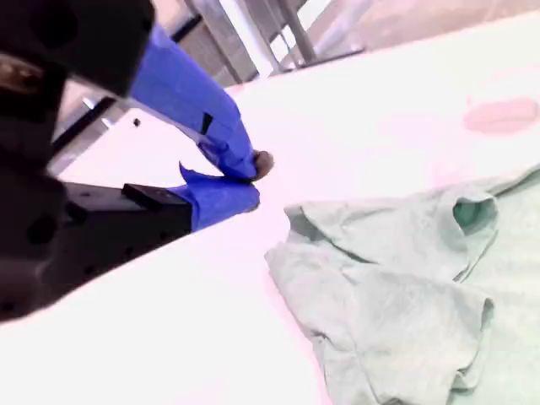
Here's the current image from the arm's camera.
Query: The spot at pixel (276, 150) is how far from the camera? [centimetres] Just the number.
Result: 40
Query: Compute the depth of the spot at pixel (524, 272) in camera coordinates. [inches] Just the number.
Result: 7
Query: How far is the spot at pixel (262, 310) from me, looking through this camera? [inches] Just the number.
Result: 11
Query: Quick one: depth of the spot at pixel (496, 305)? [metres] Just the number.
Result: 0.19
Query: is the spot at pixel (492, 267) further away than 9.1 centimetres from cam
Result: Yes
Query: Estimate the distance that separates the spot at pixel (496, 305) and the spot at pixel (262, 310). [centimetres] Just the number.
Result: 15
